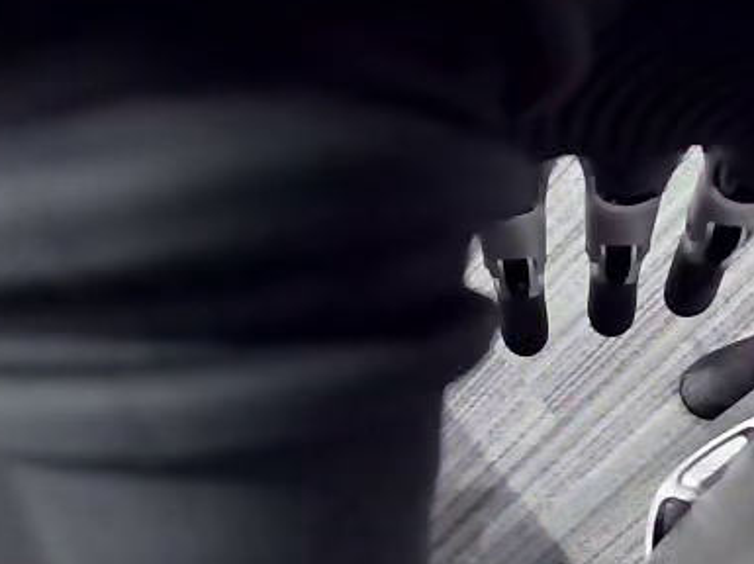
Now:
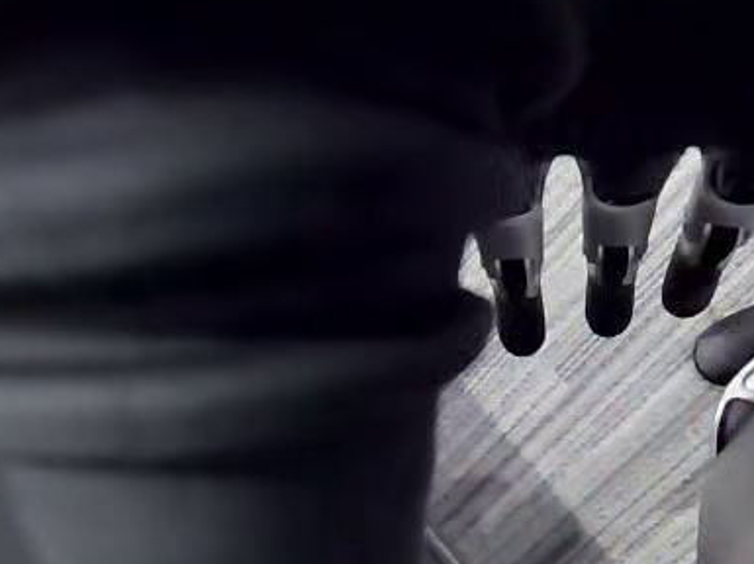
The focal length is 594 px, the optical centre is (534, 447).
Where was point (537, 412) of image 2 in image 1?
[525, 442]
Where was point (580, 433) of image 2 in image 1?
[567, 464]
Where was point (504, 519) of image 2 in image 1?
[489, 549]
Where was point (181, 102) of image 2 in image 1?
on the gripper
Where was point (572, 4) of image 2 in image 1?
on the gripper
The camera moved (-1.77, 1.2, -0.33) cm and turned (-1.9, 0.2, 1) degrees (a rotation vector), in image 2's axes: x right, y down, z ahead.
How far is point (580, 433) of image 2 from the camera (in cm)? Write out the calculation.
Match in image 1: (567, 464)
Lens distortion: small
With the camera's turn undone = (567, 464) rotated by (1.9, -0.2, -1) degrees = (565, 444)
Shift in x = 565 - 580 = -15 px
Pixels from centre = 565 - 534 = 31 px
Depth = (focal length * move right - pixels from centre * move ahead) / shift = (594 * (-1.77) - 31 * (-0.33)) / (-15) = (-1051.38 - (-10.23)) / (-15) = -1041.15 / (-15) = 69.4 cm
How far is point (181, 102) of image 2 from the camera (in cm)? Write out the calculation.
Match in image 1: it moves with the camera, so can't triangulate
Depth: about 3.8 cm
